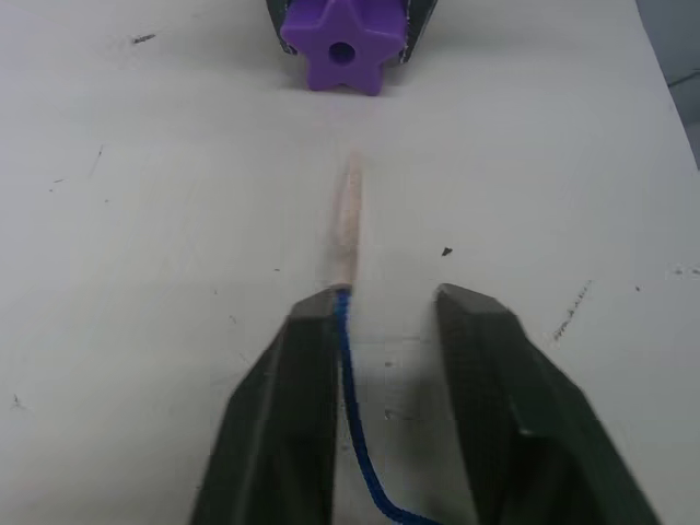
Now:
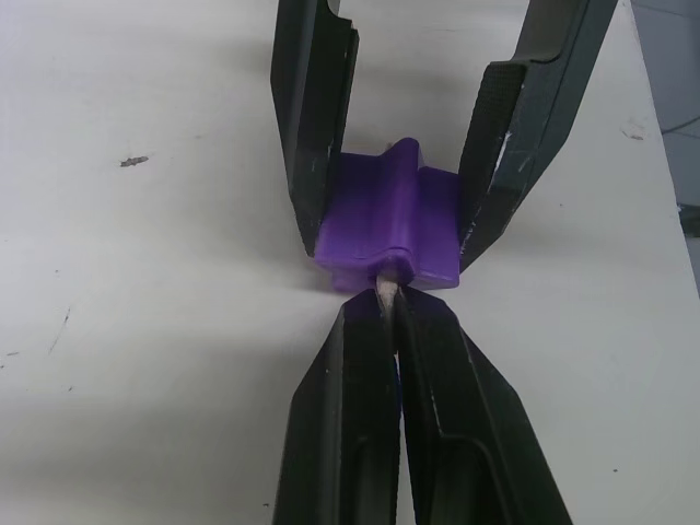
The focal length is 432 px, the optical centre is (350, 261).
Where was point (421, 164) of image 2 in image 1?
out of view
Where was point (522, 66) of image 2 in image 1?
out of view
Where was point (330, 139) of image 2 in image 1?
out of view
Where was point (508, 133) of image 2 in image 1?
out of view
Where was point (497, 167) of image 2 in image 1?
out of view
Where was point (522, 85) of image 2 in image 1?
out of view
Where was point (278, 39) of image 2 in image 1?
out of view
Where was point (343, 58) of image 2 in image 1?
out of view
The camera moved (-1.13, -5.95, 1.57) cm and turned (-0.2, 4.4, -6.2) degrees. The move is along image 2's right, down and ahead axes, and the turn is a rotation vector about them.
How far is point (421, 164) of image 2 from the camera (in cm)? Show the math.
Same point in image 1: out of view, so can't triangulate
Estimated depth ≈ 10.0 cm
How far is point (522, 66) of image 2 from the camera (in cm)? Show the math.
Same point in image 1: out of view, so can't triangulate
Estimated depth ≈ 7.4 cm
